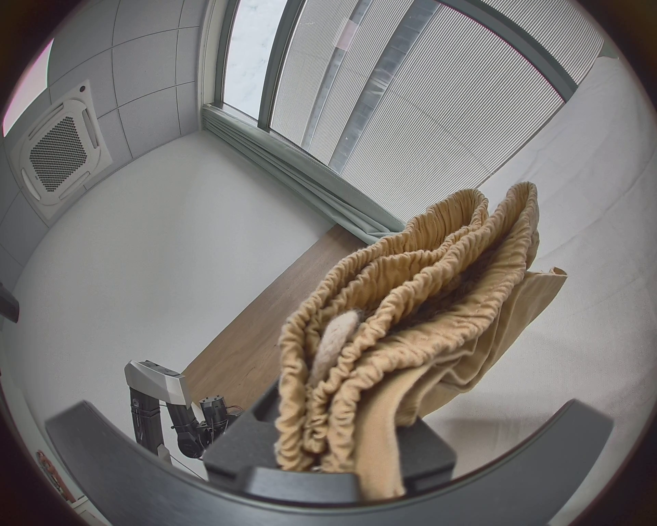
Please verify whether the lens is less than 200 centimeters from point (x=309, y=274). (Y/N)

Y

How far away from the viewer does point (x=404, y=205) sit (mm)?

Looks like 1066 millimeters.

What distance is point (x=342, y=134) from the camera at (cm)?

100.9 centimeters.

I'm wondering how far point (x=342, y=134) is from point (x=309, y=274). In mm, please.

Close to 950 millimeters.

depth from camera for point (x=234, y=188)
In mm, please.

1282 millimeters.

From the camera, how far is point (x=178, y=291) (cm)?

I'd say 82.2 centimeters.

